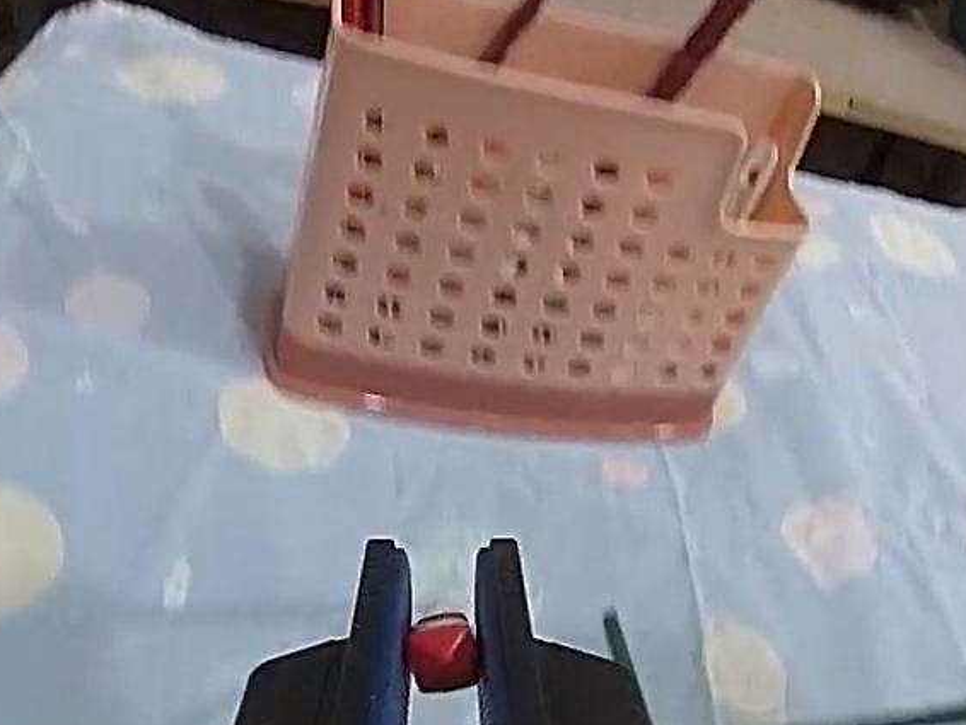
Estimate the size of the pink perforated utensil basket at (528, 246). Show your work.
True size ≈ 16.0 cm
Edges: (510, 431), (589, 20)
Apparent size = √((589 - 510)² + (431 - 20)²) = 419 px
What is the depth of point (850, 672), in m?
0.344
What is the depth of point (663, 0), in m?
0.780
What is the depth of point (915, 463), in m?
0.445
